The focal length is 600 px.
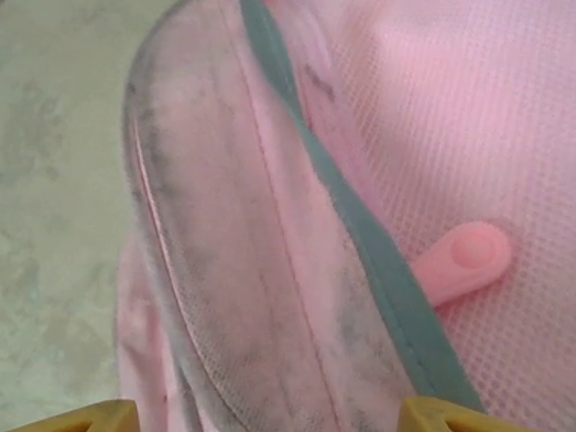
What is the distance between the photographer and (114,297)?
0.383 meters

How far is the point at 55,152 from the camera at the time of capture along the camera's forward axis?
19.25 inches

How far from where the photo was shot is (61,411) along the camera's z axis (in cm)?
36.9

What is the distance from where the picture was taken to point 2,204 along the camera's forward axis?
504 mm

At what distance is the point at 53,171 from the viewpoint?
0.479 meters

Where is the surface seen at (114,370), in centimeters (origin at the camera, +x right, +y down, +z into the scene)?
(-10.6, 9.4, 35.8)

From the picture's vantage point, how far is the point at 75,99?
0.504 meters

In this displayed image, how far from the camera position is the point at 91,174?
0.450 meters

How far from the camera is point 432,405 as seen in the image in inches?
3.48

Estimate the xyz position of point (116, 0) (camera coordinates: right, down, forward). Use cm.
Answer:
(-15.5, -19.3, 52.7)

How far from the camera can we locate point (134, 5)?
506mm
